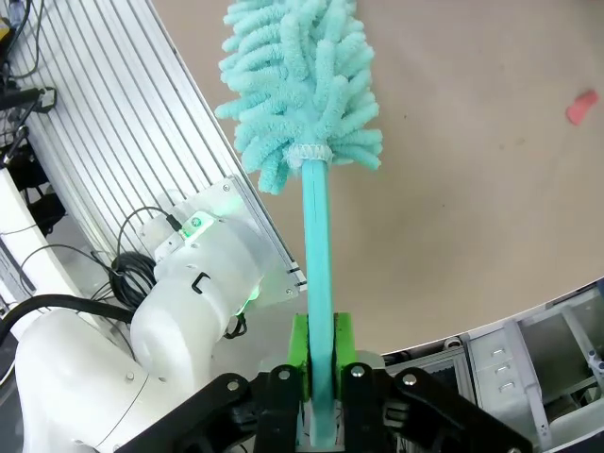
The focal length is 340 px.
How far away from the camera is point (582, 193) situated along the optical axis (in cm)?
29.6

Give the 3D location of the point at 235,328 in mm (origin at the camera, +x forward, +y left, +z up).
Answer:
(639, 128, -186)

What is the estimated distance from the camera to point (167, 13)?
0.296m

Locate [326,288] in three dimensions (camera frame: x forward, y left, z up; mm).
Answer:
(122, -9, -20)

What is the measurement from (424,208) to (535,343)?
1518mm

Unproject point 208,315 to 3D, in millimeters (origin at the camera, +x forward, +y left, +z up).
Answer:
(408, 116, -103)

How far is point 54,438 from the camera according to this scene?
22.7cm

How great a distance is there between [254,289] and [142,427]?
0.311m

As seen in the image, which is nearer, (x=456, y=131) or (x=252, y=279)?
(x=456, y=131)

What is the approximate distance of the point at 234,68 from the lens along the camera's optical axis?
12.5 cm

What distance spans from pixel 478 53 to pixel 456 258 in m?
0.227

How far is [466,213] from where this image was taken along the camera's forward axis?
1.117ft

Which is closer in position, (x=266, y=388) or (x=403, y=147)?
(x=266, y=388)

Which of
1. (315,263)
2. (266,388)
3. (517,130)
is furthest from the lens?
(517,130)

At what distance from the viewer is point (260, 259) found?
21.84 inches

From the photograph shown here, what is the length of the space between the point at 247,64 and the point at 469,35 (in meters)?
0.258

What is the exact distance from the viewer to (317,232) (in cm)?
12.1

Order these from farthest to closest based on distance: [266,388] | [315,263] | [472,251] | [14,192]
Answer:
[14,192]
[472,251]
[315,263]
[266,388]

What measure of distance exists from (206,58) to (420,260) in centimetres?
32.8

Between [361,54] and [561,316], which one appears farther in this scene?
[561,316]

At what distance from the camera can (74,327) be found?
0.280 m

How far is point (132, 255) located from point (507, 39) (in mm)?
713

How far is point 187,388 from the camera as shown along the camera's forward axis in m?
0.325
